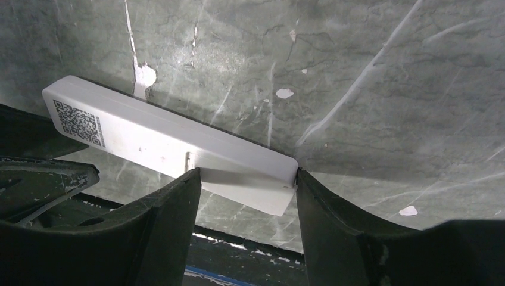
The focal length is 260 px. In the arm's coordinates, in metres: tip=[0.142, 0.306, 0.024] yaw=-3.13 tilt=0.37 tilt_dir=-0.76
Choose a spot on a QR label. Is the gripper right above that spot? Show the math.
QR label: at (81, 125)
Going straight down, the gripper lands at: (247, 174)
Offset right in the image: about -0.100 m
Offset up in the image: about 0.021 m
Image right, in the arm's axes = (cos(yaw), sin(yaw)) = (cos(-3.13), sin(-3.13)) = (-1.000, -0.012)
Image up, in the arm's axes = (-sin(yaw), cos(yaw)) = (0.012, -1.000)
Move = offset right * image right + offset up * image up = -0.100 * (-1.000, -0.012) + 0.021 * (0.012, -1.000) = (0.100, -0.020) m
New position = tip + move = (0.142, 0.306) + (0.100, -0.020) = (0.242, 0.286) m
Length of the move = sqrt(0.100^2 + (-0.020)^2) = 0.102 m
Lined up (within 0.02 m)? 0.102 >= 0.02, so no
